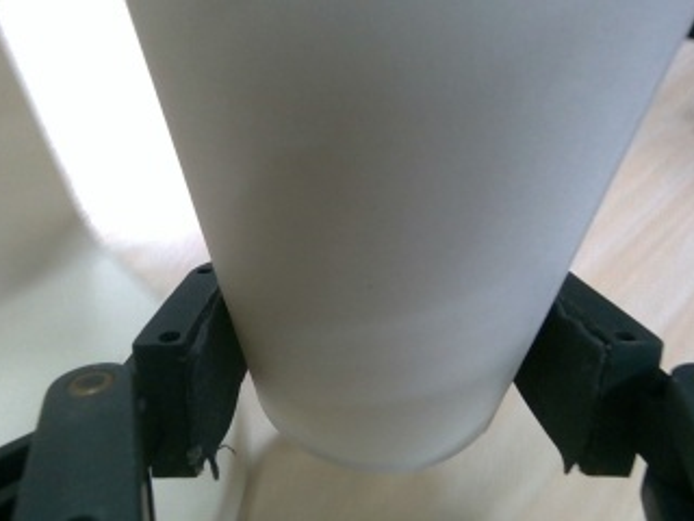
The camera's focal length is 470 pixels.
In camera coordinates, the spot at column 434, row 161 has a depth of 4.4cm.
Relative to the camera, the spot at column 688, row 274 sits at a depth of 18.5cm.
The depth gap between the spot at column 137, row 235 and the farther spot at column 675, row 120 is 9.7cm.
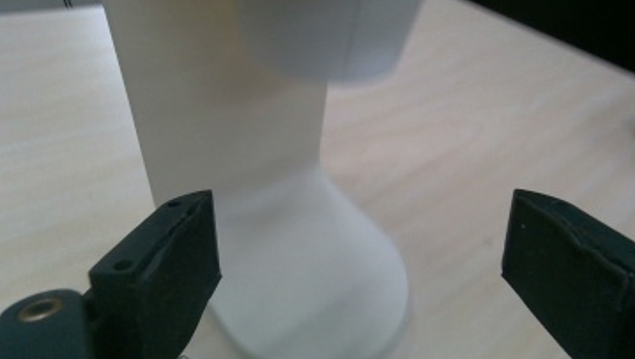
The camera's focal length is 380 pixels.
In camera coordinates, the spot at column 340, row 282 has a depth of 20.3cm.
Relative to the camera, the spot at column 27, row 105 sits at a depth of 31.3cm.
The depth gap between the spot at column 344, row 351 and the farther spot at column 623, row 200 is 11.8cm.
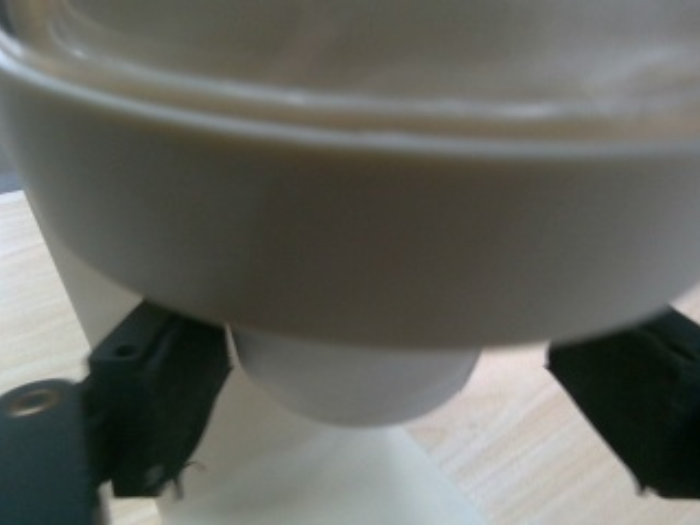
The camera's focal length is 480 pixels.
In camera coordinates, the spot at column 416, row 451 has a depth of 20.8cm.
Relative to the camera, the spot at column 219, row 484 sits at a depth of 19.5cm.
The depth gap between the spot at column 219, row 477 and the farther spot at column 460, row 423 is 3.5cm.
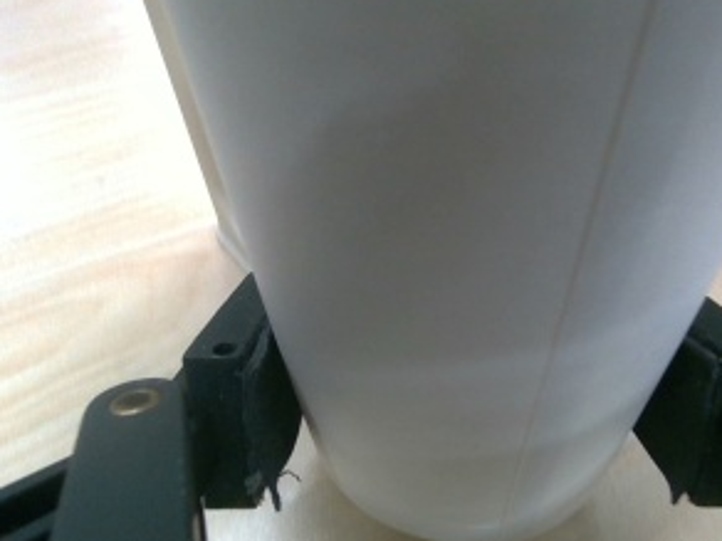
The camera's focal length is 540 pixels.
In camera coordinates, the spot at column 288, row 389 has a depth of 8.3cm.
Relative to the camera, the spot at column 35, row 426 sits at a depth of 13.6cm.
